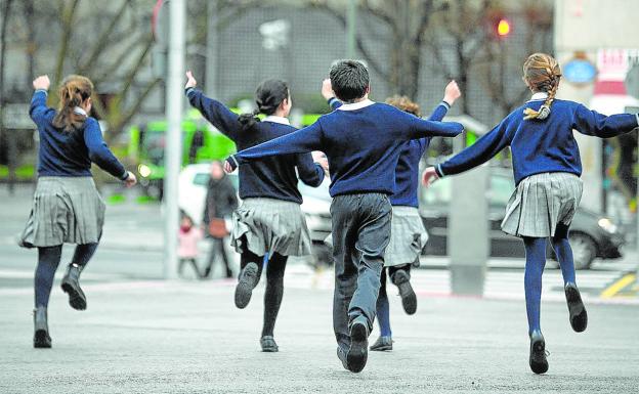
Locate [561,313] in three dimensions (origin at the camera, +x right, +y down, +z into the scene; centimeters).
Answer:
(237, 114, 1405)

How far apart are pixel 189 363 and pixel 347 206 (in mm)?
1356

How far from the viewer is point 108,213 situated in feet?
135

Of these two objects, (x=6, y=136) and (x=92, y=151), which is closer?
(x=92, y=151)

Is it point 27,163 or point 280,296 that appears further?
point 27,163

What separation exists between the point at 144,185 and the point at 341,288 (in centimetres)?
4072

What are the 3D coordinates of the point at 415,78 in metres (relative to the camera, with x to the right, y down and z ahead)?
(2.16, -2.68, 32.38)

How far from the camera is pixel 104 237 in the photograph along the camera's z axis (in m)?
29.2

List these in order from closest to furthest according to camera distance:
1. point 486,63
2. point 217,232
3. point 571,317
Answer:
point 571,317 < point 217,232 < point 486,63

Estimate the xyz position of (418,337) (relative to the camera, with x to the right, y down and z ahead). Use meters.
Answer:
(0.76, 1.07, 10.97)

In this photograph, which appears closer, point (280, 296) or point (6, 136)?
point (280, 296)

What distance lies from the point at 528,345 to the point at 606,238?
481 inches

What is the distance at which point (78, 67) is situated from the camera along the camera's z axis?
31.9 metres

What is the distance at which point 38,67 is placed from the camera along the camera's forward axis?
45.8 meters

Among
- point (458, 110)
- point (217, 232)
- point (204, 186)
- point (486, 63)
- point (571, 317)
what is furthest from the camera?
point (458, 110)

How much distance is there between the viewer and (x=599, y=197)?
2805cm

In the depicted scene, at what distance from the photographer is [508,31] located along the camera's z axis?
1955 centimetres

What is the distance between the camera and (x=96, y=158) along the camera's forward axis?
377 inches

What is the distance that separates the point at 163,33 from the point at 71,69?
80.5ft

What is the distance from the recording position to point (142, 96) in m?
30.5

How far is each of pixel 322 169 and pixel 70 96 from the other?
1.80m

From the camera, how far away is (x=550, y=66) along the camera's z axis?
8.50 m

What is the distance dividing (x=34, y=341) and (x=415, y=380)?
3.05 m
